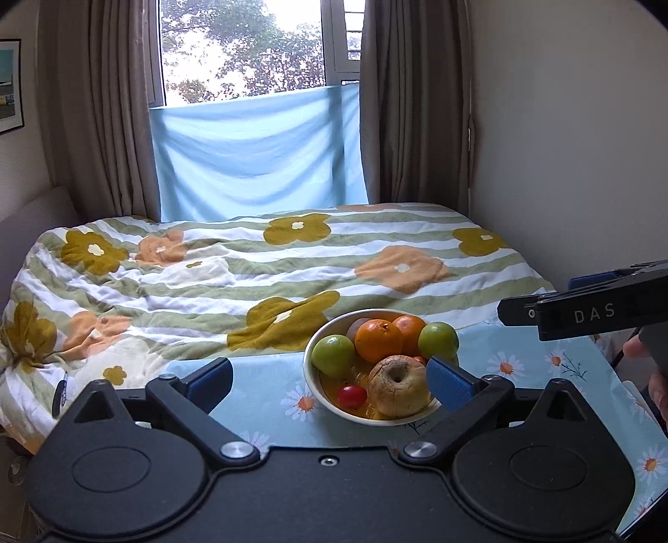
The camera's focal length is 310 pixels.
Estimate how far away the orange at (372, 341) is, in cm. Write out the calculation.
Actual size ≈ 5.7 cm
Endpoints: (356, 348), (399, 330)
Size in pixels = √((399 - 356)² + (348 - 330)²) = 47 px
Depth = focal length × actual size / size in pixels = 310 × 5.7 / 47 = 37.6 cm
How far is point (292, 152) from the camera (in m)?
1.465
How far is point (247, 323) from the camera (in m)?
0.796
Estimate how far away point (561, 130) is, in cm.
72.5
